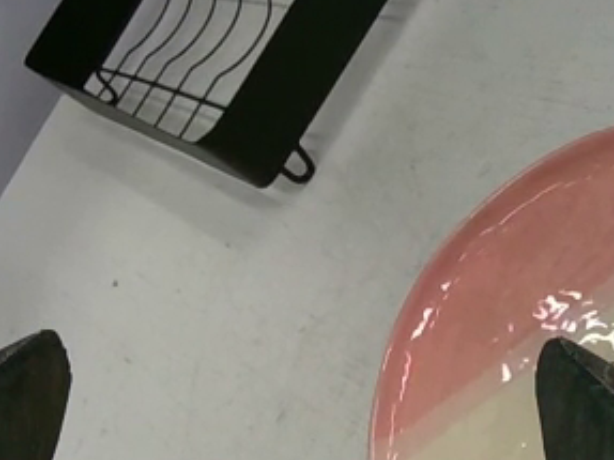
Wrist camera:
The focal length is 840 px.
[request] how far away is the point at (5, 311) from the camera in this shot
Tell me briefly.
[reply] The range from the camera to the point at (5, 311) is 65.1 cm.
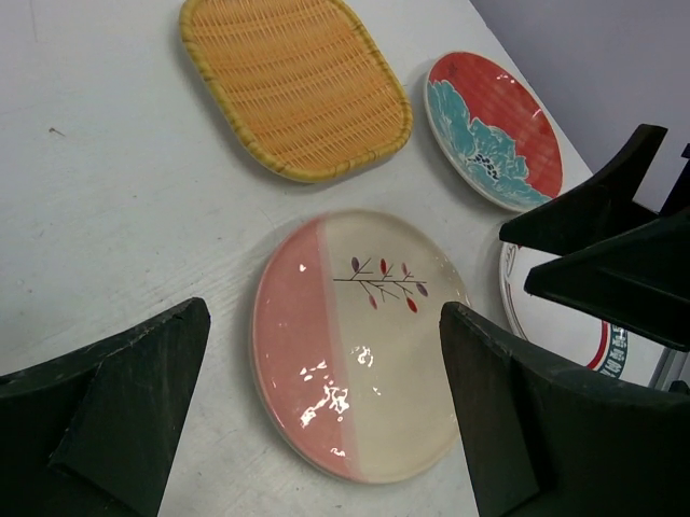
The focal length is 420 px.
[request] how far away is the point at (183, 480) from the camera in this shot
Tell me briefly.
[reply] The range from the camera to the point at (183, 480) is 25.9 cm.
